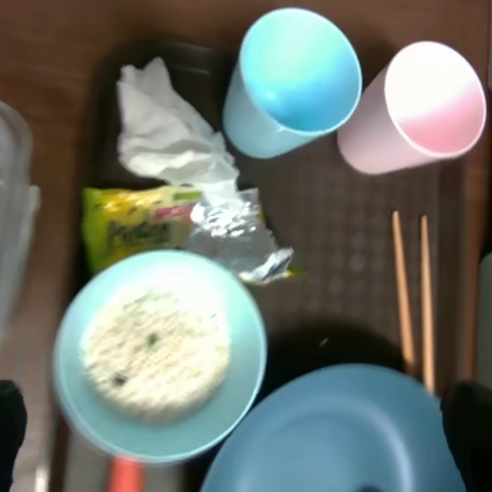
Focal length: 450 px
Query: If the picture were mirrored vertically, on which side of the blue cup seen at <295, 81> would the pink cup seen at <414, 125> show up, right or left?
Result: right
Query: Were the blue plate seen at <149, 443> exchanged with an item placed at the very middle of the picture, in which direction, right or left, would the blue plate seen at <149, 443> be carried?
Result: right
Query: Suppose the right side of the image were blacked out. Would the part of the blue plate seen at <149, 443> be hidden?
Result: no
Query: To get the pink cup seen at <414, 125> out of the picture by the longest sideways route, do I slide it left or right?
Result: left
